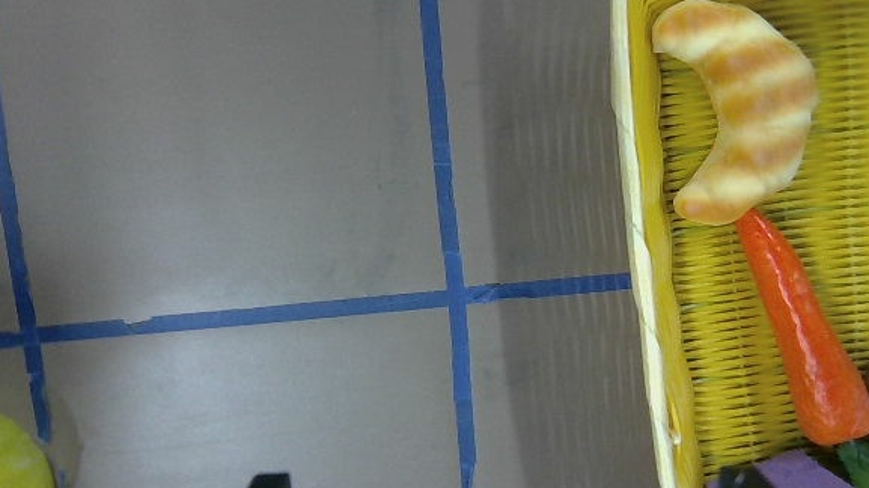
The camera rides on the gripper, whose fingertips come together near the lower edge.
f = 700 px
The straight-line distance between the gripper tips and the tape at (9, 479) is 34 centimetres.
